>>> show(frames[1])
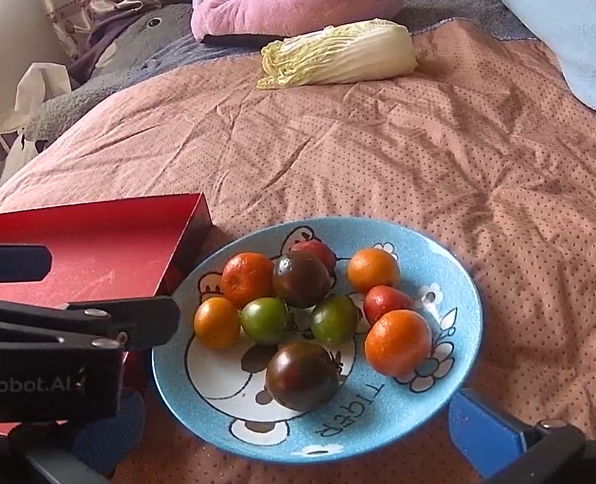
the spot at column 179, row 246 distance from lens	0.34 m
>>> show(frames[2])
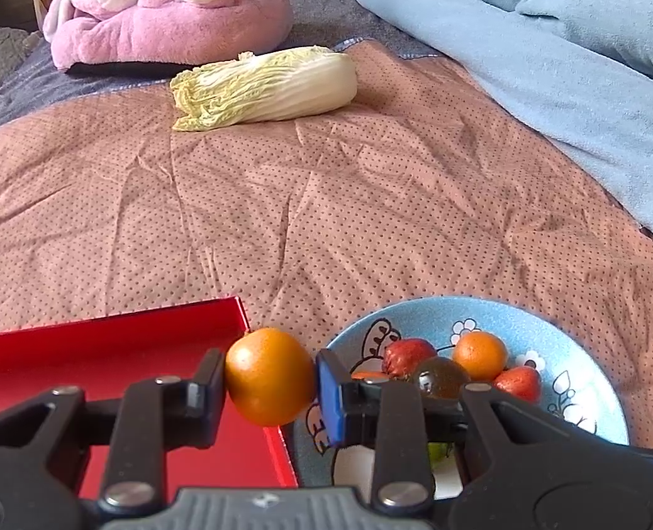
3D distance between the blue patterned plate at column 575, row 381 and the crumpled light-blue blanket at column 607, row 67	0.38 m
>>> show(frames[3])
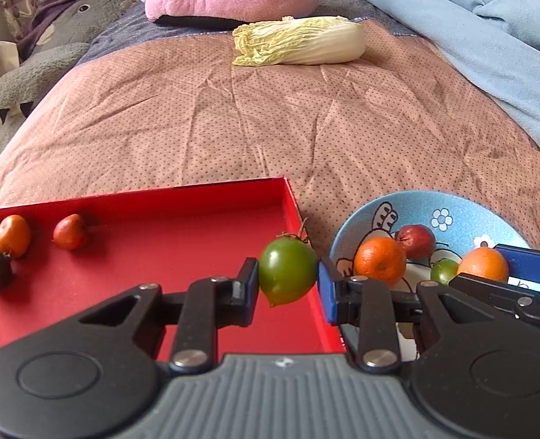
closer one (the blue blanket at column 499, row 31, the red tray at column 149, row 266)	the red tray
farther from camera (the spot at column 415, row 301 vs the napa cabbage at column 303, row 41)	the napa cabbage at column 303, row 41
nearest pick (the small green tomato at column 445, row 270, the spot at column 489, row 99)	the small green tomato at column 445, row 270
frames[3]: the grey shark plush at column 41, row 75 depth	0.63 m
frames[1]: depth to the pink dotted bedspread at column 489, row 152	0.41 m
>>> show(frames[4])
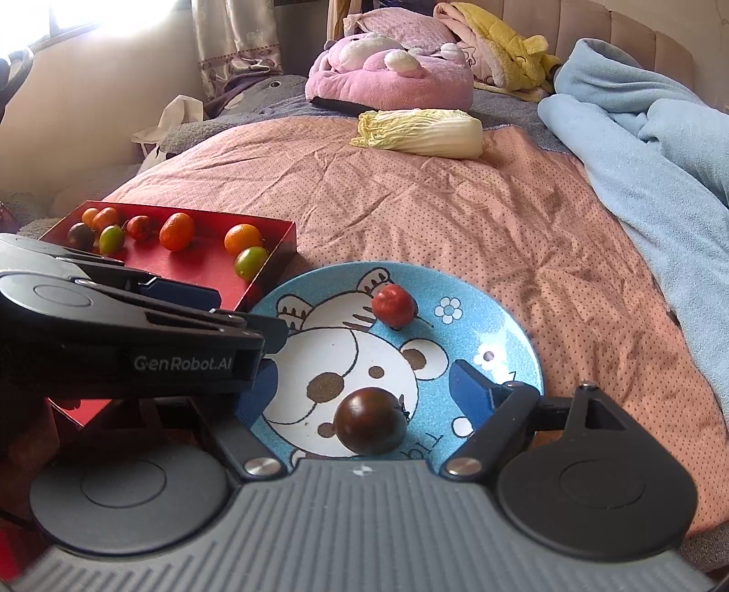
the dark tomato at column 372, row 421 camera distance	0.17 m
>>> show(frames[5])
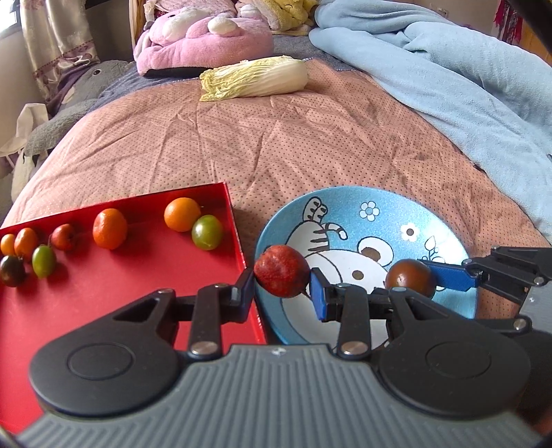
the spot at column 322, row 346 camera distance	0.06 m
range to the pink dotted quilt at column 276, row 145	0.35 m
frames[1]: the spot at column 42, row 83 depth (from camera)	1.25 m
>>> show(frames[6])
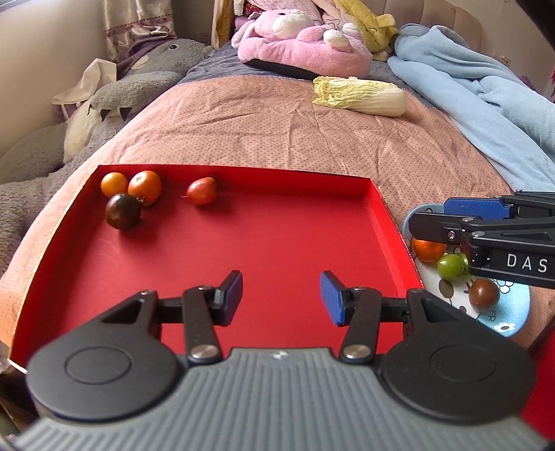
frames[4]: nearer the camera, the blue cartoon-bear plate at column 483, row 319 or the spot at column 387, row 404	the spot at column 387, row 404
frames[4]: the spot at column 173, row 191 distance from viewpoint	0.42 m
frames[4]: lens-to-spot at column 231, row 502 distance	0.05 m
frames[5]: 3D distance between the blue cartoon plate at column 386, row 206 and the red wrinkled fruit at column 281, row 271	0.18 m
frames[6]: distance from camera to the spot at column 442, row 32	0.60 m
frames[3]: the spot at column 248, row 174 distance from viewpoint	0.32 m
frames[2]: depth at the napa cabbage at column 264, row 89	0.48 m
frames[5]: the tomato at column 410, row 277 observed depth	0.15 m
